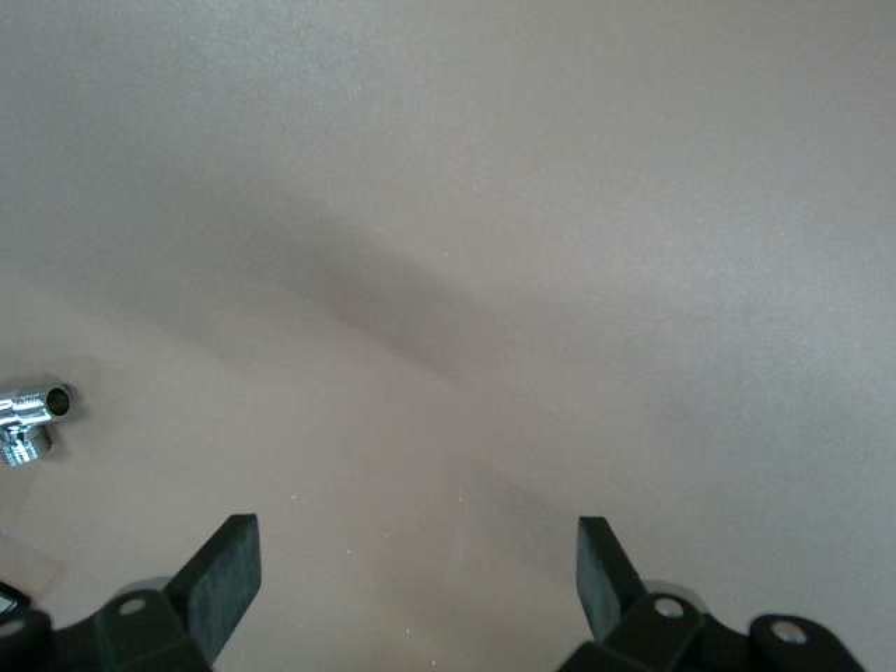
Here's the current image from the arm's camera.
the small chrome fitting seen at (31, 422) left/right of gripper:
Left
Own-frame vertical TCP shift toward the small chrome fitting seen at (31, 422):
Up
